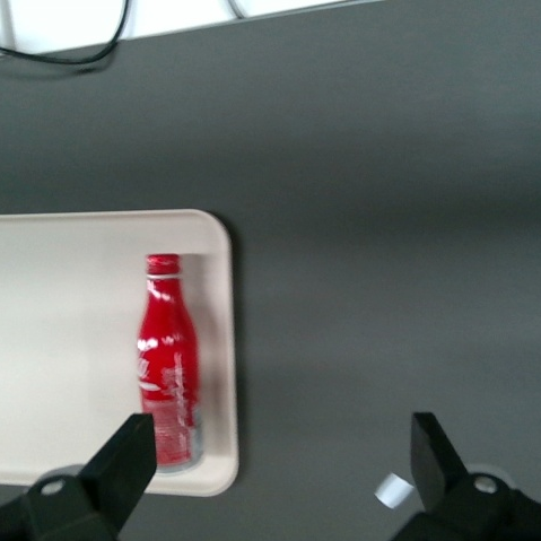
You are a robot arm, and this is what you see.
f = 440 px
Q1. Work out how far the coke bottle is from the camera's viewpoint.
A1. 38.0 centimeters.

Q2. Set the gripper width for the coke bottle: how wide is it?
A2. 5.0 centimeters.

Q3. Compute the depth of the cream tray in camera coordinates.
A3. 43.2 centimeters.

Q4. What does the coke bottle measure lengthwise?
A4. 18.9 centimeters.

